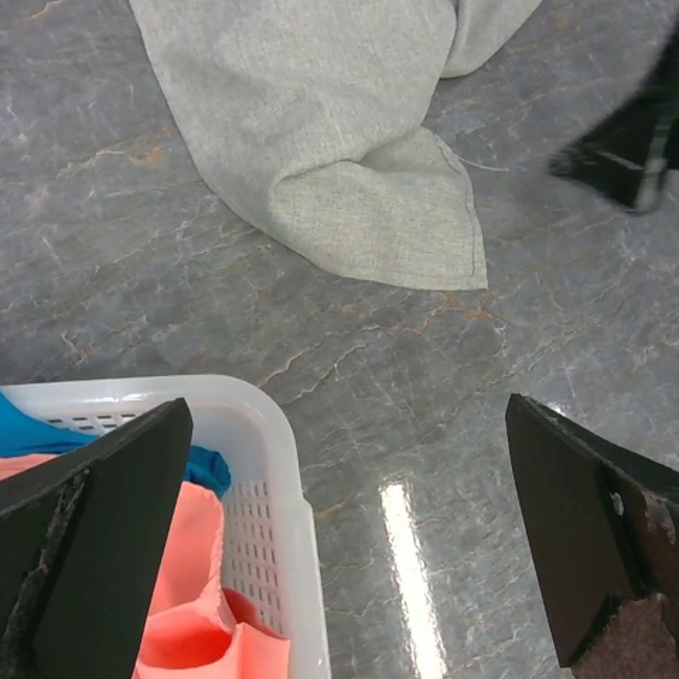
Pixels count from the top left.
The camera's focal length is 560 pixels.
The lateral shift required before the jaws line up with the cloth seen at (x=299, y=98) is 3.3 cm left.
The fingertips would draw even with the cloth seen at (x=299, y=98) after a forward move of 27.5 cm.
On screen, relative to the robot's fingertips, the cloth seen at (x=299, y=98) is higher.
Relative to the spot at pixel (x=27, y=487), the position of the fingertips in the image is higher.
